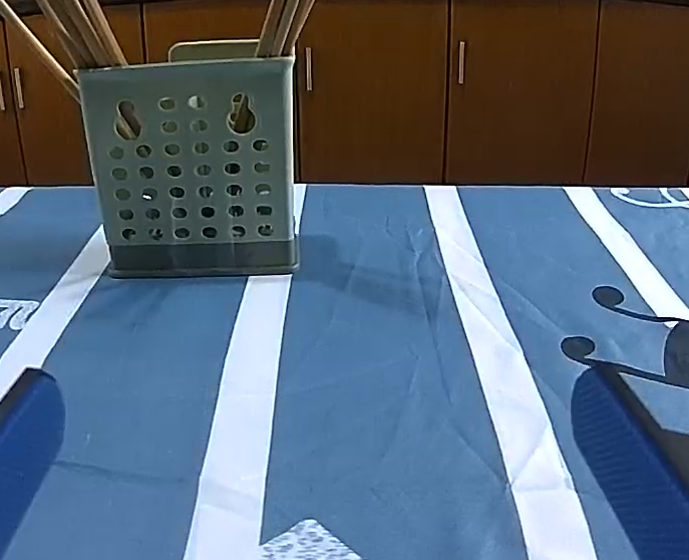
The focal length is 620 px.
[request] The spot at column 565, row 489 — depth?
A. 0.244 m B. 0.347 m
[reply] A
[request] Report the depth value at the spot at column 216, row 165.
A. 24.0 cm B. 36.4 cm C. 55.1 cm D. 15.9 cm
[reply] B
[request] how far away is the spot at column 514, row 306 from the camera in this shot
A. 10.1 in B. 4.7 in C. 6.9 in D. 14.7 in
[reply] D
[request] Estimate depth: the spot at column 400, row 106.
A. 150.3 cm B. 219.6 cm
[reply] A
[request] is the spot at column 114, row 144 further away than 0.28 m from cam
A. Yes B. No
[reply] A
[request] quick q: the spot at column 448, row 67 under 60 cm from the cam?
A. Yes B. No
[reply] B
